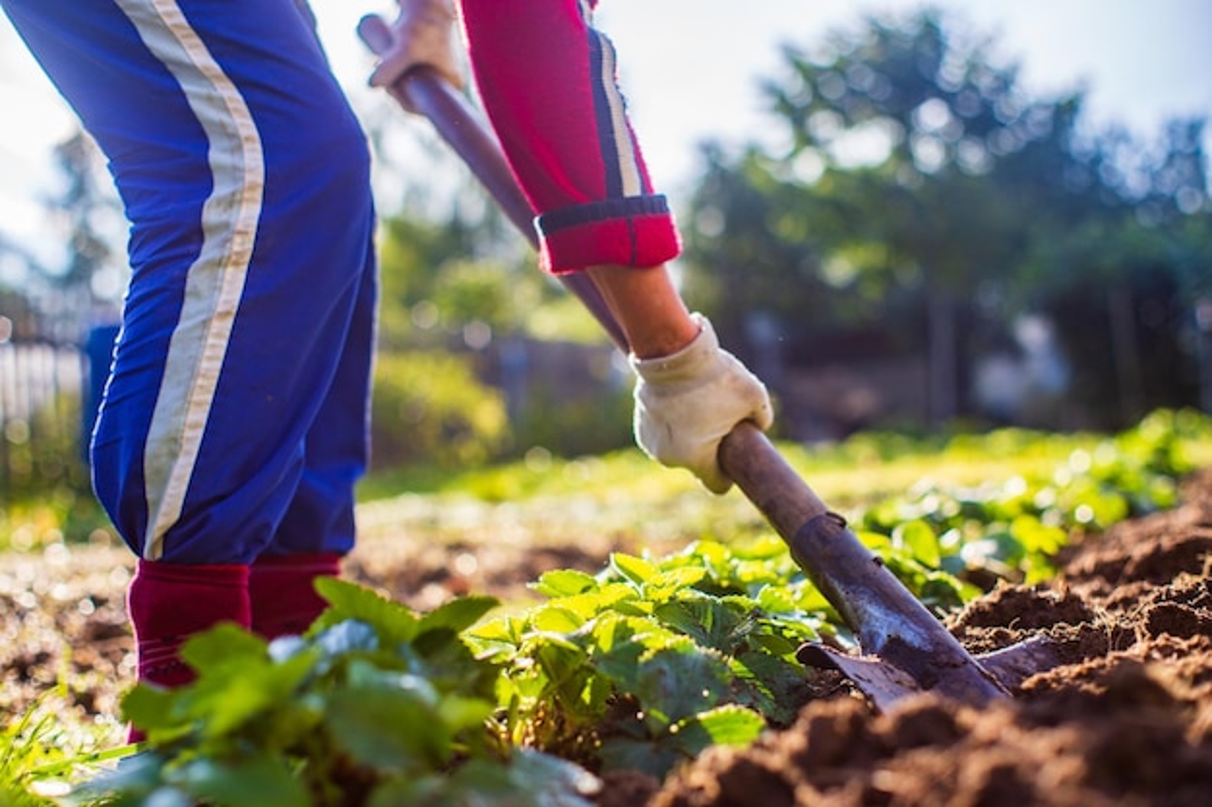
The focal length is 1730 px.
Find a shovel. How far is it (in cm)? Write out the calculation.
Location: (765, 480)
Opposite edges: (359, 28), (969, 701)
Apparent size = √((969 - 359)² + (701 - 28)²) = 908 px
Physical size ≈ 75.2 cm
Distance from the camera = focal length × physical size / apparent size = 1730 × 75.2 / 908 = 143.3 cm
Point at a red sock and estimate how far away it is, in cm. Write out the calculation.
Location: (181, 614)
Opposite edges: (130, 738), (221, 566)
Apparent size = √((221 - 130)² + (738 - 566)²) = 195 px
Physical size ≈ 15.8 cm
Distance from the camera = focal length × physical size / apparent size = 1730 × 15.8 / 195 = 140.2 cm
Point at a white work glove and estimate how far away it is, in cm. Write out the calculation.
Location: (696, 405)
Opposite edges: (684, 467), (709, 322)
Apparent size = √((709 - 684)² + (467 - 322)²) = 147 px
Physical size ≈ 12.8 cm
Distance from the camera = focal length × physical size / apparent size = 1730 × 12.8 / 147 = 150.6 cm
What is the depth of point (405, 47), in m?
1.777
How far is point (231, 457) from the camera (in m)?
1.401
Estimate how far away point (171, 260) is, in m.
1.409
